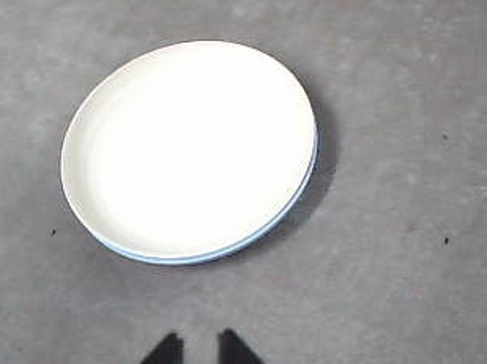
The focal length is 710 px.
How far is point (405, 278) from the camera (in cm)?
47.6
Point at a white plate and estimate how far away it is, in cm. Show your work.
Pixel: (189, 148)
Opposite edges: (65, 194), (312, 112)
Size in pixels = √((312 - 65)² + (194 - 112)²) = 260 px
Physical size ≈ 20.0 cm
Distance from the camera = focal length · physical size / size in pixels = 710 · 20.0 / 260 = 54.6 cm
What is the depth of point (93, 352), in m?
0.51
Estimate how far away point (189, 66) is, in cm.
60.4
